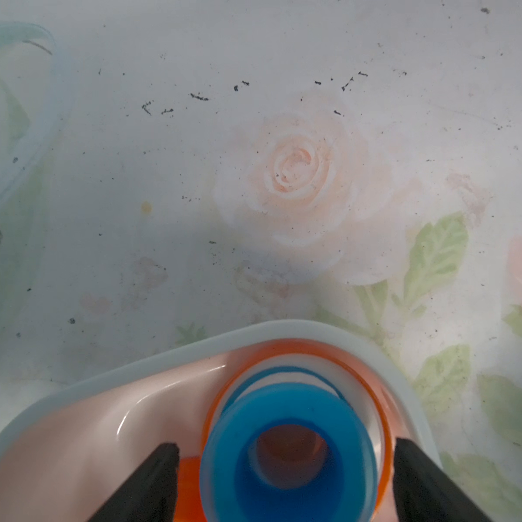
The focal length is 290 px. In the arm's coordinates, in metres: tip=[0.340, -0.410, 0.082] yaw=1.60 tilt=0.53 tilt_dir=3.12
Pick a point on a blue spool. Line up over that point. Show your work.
Blue spool: at (283, 403)
Going straight down, the gripper lands at: (280, 385)
Error right in the picture: about -0.001 m
Error up in the picture: about 0.011 m (as if seen from straight overhead; perspective puts the point's pixel below the landing spot)
Picture right, in the arm's axes = (cos(yaw), sin(yaw)) = (cos(1.60), sin(1.60)) = (-0.029, 1.000)
Picture up, in the arm's axes = (-sin(yaw), cos(yaw)) = (-1.000, -0.029)
Move = error right * picture right + error up * picture up = -0.001 * (-0.029, 1.000) + 0.011 * (-1.000, -0.029) = (-0.011, -0.001) m
Target = tip + move = (0.340, -0.410) + (-0.011, -0.001) = (0.329, -0.411) m
Distance to move = sqrt((-0.011)^2 + (-0.001)^2) = 0.011 m
Lined up before moving (within 0.02 m)? 0.011 < 0.02, so yes
